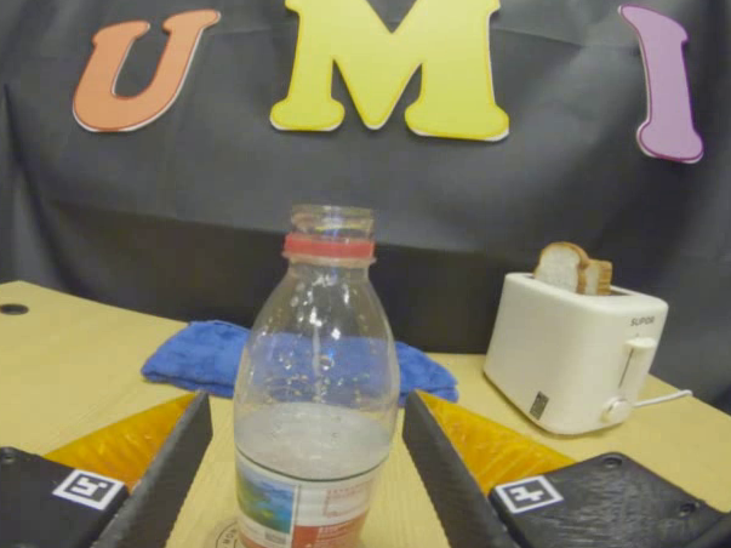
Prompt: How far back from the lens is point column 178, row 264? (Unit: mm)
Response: Maybe 578 mm.

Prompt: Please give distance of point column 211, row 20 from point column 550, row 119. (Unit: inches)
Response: approx 24.7 in

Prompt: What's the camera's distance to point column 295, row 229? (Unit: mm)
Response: Estimated at 128 mm.

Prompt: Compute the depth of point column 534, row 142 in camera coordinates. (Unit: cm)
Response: It's about 48.9 cm away.

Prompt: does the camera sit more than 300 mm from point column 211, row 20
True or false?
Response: True

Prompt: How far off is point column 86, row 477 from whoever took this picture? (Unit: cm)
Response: 6.2 cm or so.

